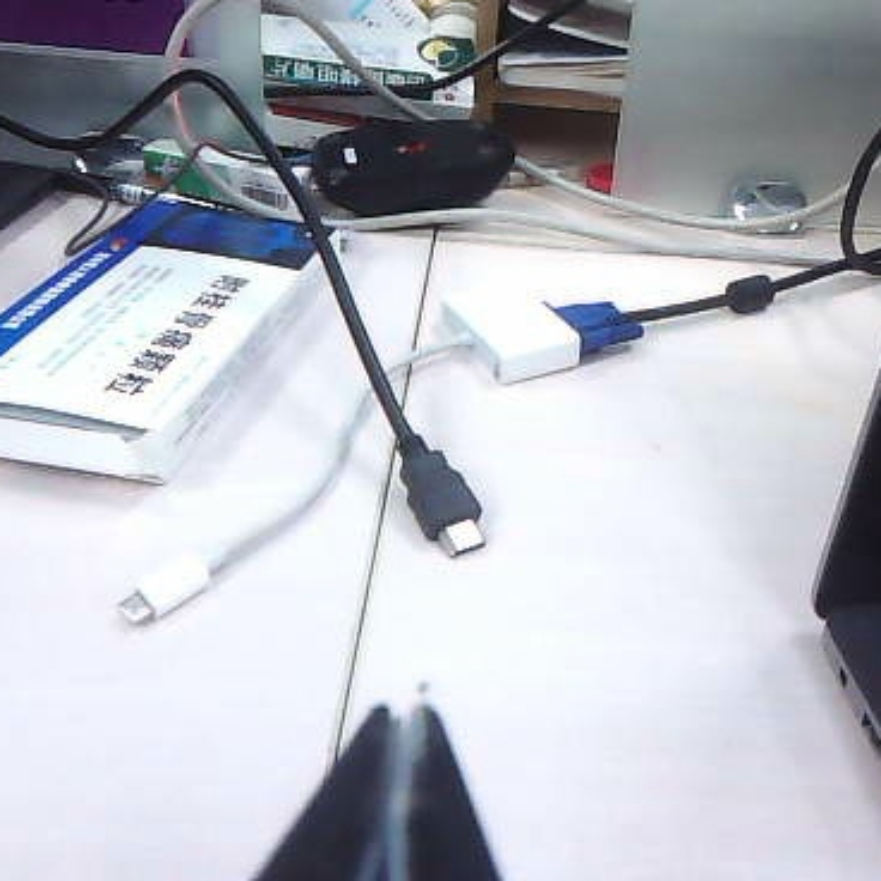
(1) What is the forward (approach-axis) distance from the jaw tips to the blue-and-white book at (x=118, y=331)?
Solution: approx. 280 mm
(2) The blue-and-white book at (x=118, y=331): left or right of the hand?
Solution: left
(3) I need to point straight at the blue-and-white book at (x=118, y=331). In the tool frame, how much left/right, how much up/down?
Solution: left 137 mm and down 122 mm
